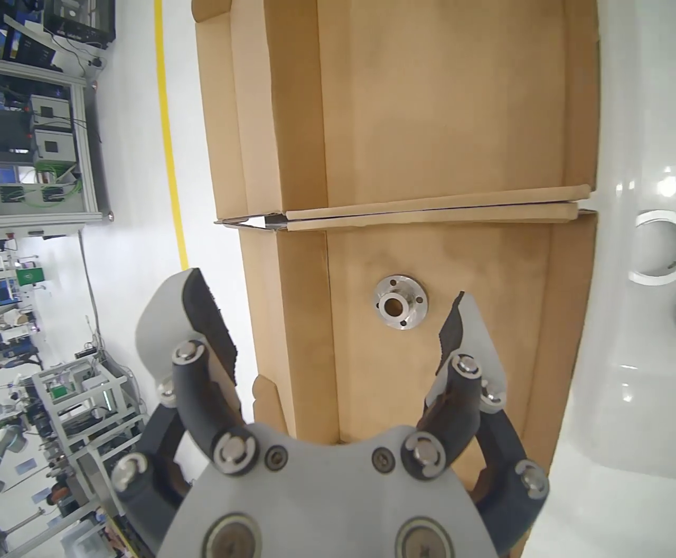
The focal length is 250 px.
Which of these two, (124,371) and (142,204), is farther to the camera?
(124,371)

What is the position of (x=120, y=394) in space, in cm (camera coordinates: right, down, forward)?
(-245.9, 132.3, 283.3)

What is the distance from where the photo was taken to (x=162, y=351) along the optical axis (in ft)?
0.262

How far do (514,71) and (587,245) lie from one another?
5.58 inches

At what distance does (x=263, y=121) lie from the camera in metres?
0.237

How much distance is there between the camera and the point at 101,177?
2171mm

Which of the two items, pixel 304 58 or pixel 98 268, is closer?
pixel 304 58

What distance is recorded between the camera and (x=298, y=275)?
27.2 centimetres

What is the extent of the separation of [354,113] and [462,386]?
26.0cm

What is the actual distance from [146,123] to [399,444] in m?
2.322

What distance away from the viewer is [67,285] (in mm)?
3498

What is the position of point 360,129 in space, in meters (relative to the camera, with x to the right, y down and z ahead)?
(0.030, -0.149, 0.243)

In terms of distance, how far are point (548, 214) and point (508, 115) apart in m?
0.100

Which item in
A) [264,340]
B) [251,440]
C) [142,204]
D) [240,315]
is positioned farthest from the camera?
[142,204]

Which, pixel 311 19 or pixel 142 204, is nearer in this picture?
pixel 311 19

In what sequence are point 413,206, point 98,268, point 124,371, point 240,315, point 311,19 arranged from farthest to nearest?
point 124,371 > point 98,268 > point 240,315 > point 311,19 > point 413,206

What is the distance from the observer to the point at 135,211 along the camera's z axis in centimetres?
196.4

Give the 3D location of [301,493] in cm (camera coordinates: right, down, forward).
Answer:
(-0.6, 4.5, 5.2)

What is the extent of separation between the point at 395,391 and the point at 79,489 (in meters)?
4.485

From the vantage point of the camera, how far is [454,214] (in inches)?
6.17

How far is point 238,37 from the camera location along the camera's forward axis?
1.009 feet

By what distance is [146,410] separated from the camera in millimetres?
2882

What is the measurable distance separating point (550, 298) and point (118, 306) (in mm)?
3429
